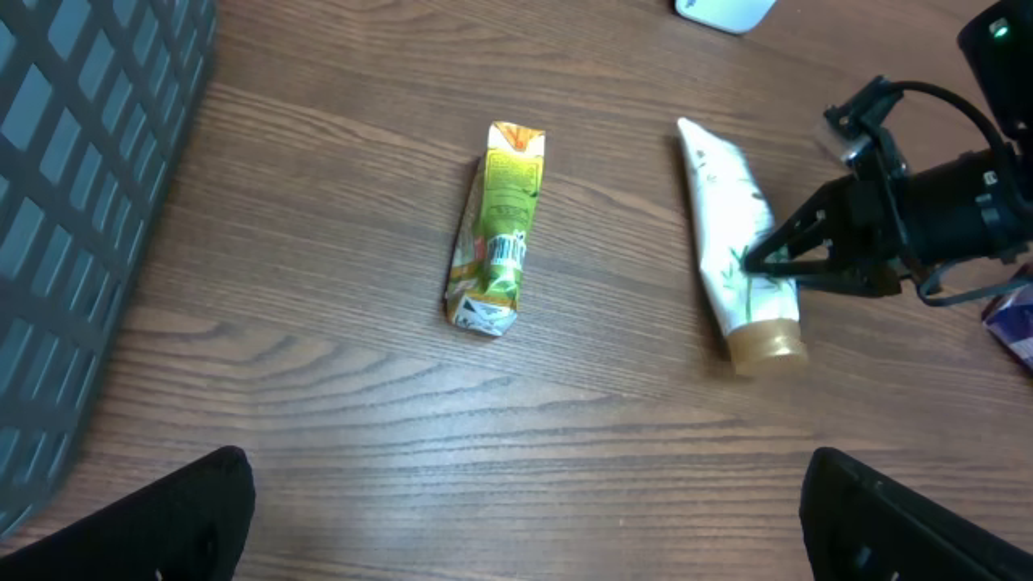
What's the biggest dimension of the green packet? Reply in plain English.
It comes to about 0.140 meters.
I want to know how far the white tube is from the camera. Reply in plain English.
That's 0.372 meters.
